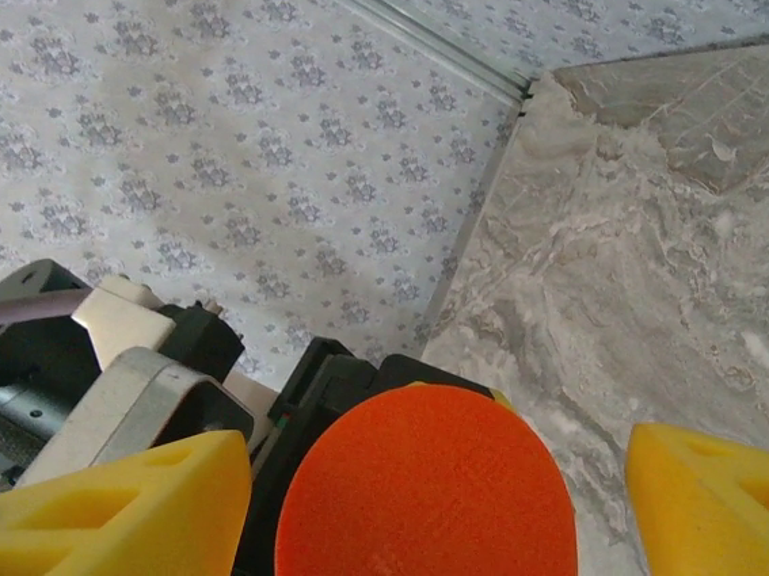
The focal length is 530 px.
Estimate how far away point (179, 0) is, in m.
0.632
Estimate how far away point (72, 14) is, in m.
0.592
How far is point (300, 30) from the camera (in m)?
0.694
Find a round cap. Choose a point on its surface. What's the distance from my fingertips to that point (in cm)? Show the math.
Where the fingertips would meet: pixel (437, 451), depth ≈ 9.3 cm
Round cap: pixel (427, 488), depth ≈ 8.7 cm
Ahead = object depth − fingertip depth = 8.7 − 9.3 = -0.6 cm
Right of the fingertips ≈ -0.2 cm
Down from the fingertips ≈ 0.4 cm
Straight-line distance = √(ahead² + right² + down²) = √((-0.6)² + (-0.2)² + 0.4²) = 0.7 cm
